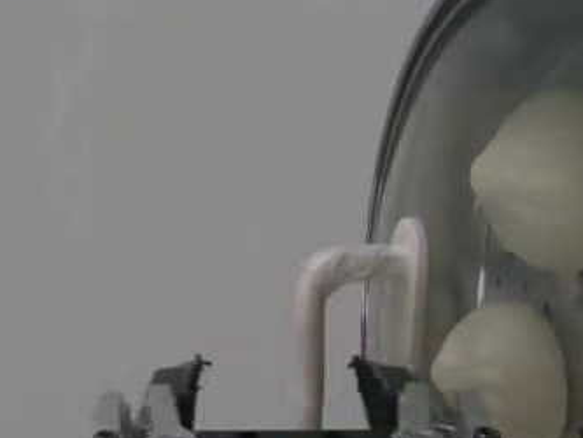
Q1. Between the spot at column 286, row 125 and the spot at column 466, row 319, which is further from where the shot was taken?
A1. the spot at column 286, row 125

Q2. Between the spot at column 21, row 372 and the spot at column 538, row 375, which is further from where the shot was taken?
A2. the spot at column 21, row 372

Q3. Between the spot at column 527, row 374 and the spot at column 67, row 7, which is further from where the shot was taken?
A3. the spot at column 67, row 7

